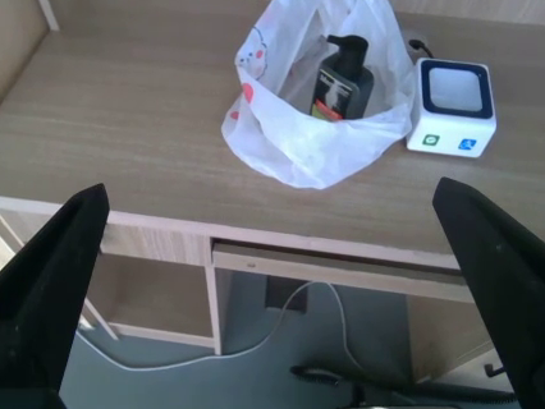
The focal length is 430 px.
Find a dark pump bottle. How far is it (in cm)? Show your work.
Pixel: (346, 79)
Endpoints: (318, 72), (373, 86)
Apparent size = sqrt((373 - 318)^2 + (86 - 72)^2) = 57 px
Actual size: about 6.5 cm
Distance = focal length * actual size / apparent size = 430 * 6.5 / 57 = 49.0 cm
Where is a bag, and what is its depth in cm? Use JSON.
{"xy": [305, 150], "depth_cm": 46.3}
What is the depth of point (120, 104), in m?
0.596
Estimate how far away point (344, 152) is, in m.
0.475
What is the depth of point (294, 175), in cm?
48.1
